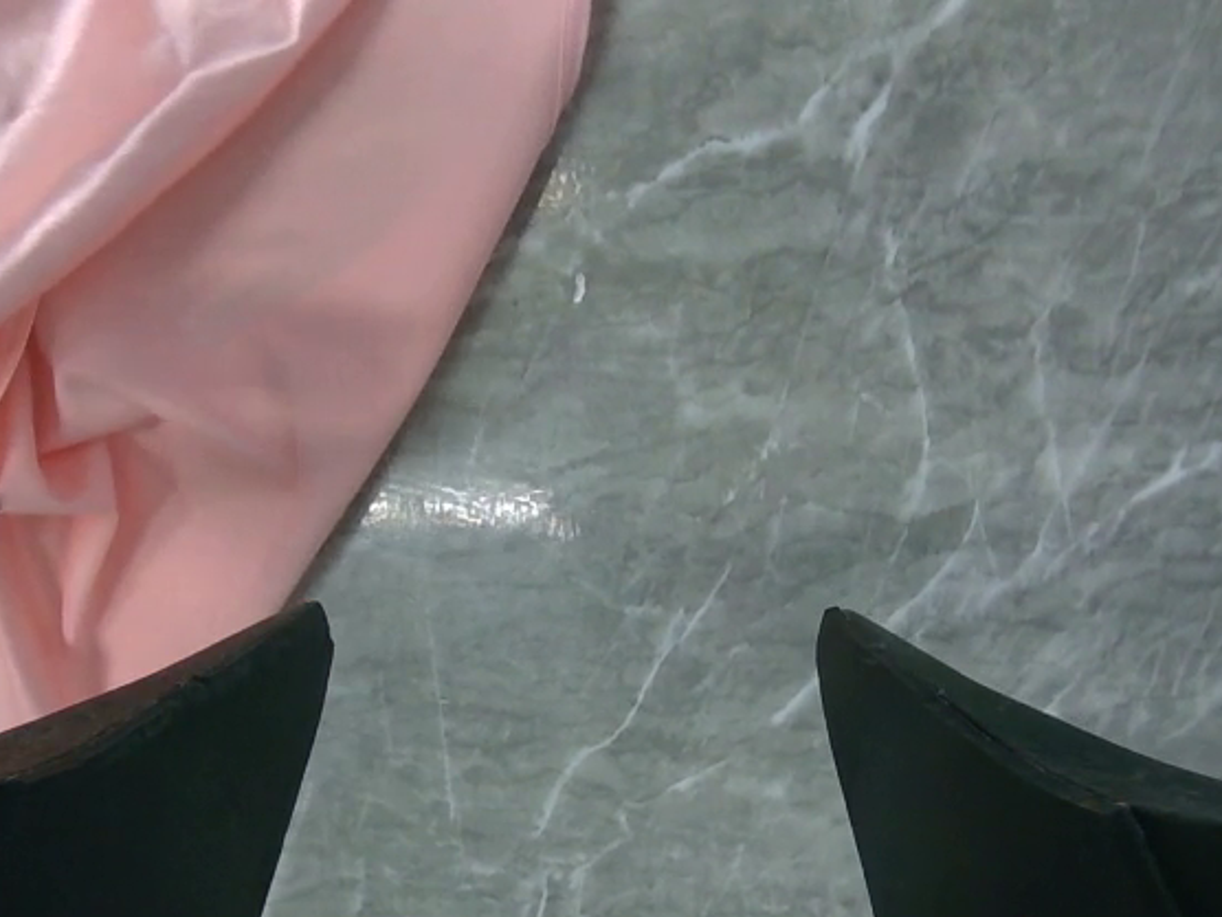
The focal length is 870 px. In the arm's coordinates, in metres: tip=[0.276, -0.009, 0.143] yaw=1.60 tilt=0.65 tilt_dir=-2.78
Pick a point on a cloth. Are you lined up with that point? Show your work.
Cloth: pixel (190, 231)
Spot straight below the gripper: (689, 473)
Gap right in the picture ≈ -0.171 m
Gap up in the picture ≈ 0.077 m
Picture right, in the arm's axes = (cos(yaw), sin(yaw)) = (cos(1.60), sin(1.60)) = (-0.029, 1.000)
Picture up, in the arm's axes = (-sin(yaw), cos(yaw)) = (-1.000, -0.029)
Move = gap right × picture right + gap up × picture up = -0.171 × (-0.029, 1.000) + 0.077 × (-1.000, -0.029) = (-0.072, -0.173) m
Goal = tip + move = (0.276, -0.009) + (-0.072, -0.173) = (0.204, -0.182) m
Distance to move = √((-0.072)² + (-0.173)²) = 0.187 m
Lined up (within 0.02 m)? 0.187 ≥ 0.02, so no
